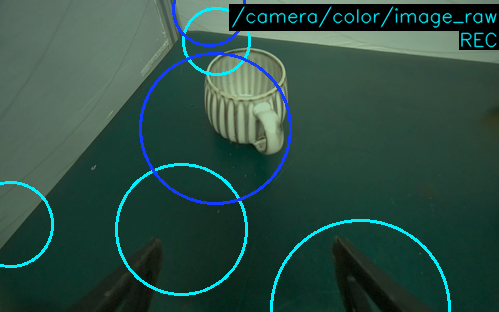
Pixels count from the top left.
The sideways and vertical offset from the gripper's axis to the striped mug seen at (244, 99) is 0.3cm left and 5.4cm up.
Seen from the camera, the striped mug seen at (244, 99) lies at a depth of 16.6cm.
